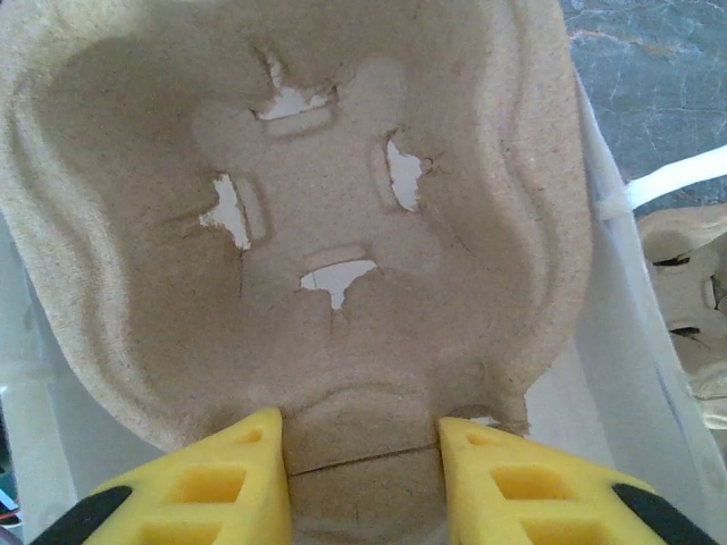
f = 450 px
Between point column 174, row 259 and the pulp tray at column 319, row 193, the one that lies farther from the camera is the pulp tray at column 319, row 193.
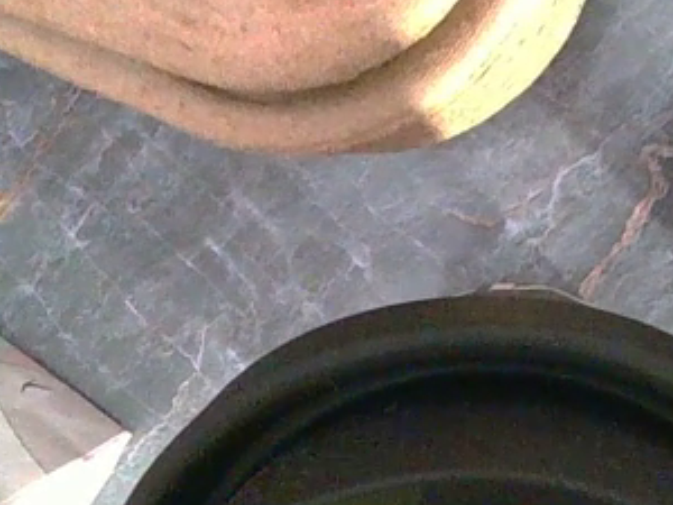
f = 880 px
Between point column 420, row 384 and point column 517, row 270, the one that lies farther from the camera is point column 517, row 270.
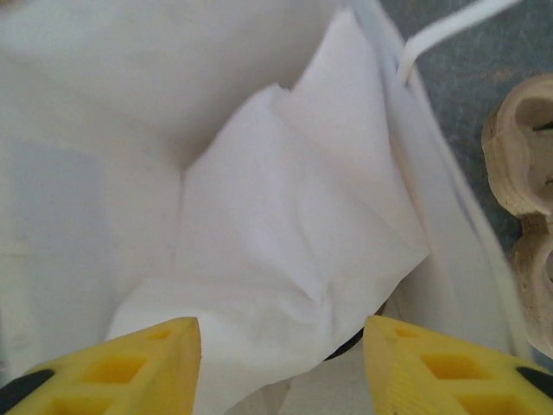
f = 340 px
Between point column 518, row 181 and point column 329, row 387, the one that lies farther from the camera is point column 329, row 387.
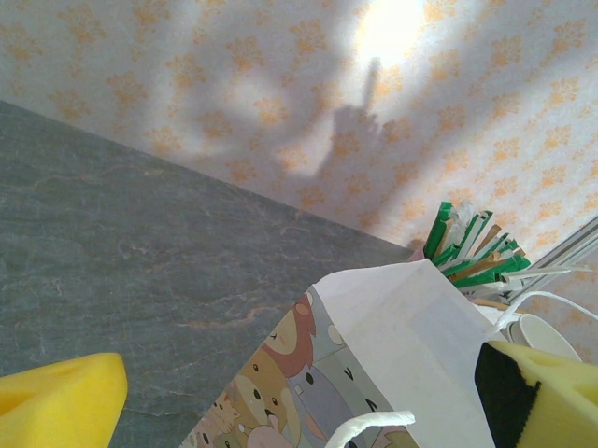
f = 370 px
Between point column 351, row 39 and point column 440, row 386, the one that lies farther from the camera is point column 351, row 39.
